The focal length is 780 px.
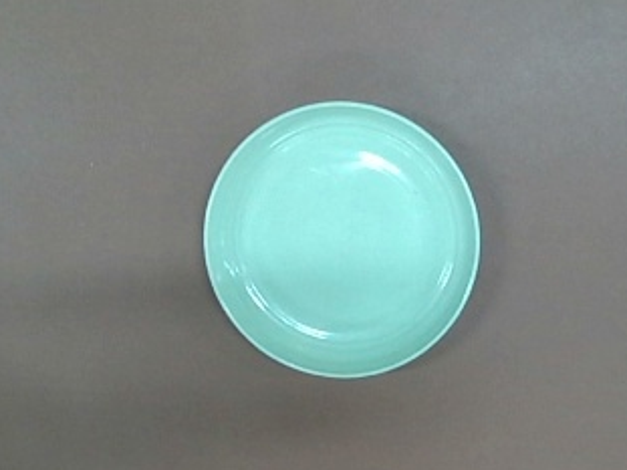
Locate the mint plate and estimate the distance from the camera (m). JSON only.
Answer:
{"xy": [341, 239], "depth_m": 0.586}

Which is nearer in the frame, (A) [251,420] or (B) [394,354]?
(B) [394,354]

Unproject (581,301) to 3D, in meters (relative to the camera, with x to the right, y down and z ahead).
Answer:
(0.201, 0.049, 0.567)

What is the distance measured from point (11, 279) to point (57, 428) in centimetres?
12.3

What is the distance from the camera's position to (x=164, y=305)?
2.011ft

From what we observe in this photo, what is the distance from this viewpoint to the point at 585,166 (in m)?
0.558

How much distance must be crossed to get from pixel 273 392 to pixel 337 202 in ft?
0.512

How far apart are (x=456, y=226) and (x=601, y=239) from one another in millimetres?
109

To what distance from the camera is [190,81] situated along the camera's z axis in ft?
1.945

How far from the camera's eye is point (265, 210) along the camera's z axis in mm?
591

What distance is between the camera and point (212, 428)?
0.618 meters

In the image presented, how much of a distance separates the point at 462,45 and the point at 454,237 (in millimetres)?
136

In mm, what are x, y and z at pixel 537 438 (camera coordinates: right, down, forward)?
(174, 158, 582)

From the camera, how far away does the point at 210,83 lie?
1.939 ft

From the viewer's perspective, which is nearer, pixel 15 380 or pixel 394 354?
pixel 394 354

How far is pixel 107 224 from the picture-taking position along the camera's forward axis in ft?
2.009

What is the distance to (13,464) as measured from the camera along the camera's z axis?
2.115 feet

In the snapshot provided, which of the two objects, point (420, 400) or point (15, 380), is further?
point (15, 380)
